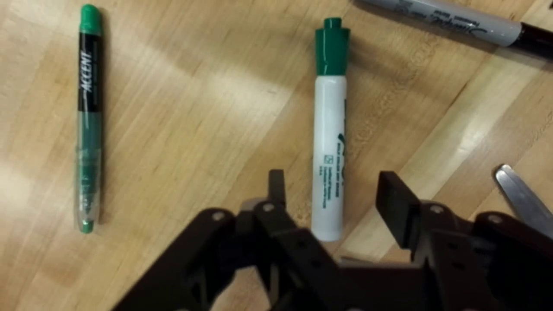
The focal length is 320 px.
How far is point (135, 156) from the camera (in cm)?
19.7
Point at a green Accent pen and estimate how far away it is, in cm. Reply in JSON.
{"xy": [89, 129], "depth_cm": 18.6}
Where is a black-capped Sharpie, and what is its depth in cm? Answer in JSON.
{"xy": [453, 21], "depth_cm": 16.4}
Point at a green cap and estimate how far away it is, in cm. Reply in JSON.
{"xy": [332, 53], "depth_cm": 16.4}
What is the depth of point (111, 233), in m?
0.210
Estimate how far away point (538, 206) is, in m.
0.184
